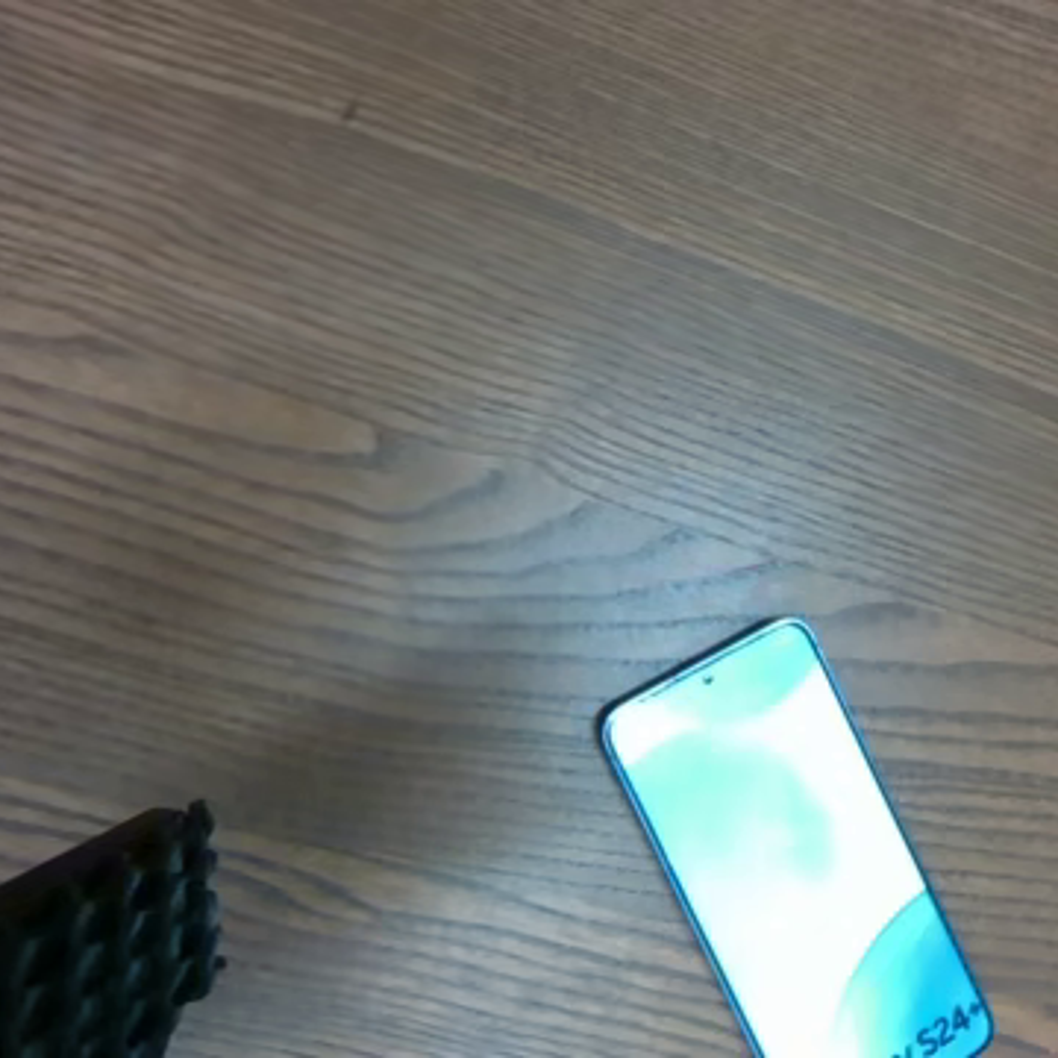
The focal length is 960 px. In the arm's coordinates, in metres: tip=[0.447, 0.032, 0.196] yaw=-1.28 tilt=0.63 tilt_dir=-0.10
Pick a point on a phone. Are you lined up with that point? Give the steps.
Phone: pixel (733, 745)
Where the gripper would land if it went straight down: (482, 716)
Offset right in the picture: about 0.076 m
Offset up in the picture: about -0.009 m
Picture right, in the arm's axes = (cos(yaw), sin(yaw)) = (cos(-1.28), sin(-1.28)) = (0.287, -0.958)
Picture up, in the arm's axes = (-sin(yaw), cos(yaw)) = (0.958, 0.287)
Move = offset right * picture right + offset up * picture up = 0.076 * (0.287, -0.958) + (-0.009) * (0.958, 0.287) = (0.013, -0.075) m
New position = tip + move = (0.447, 0.032) + (0.013, -0.075) = (0.460, -0.043) m
Length of the move = sqrt(0.013^2 + (-0.075)^2) = 0.076 m
Lined up (within 0.02 m)? 0.076 >= 0.02, so no
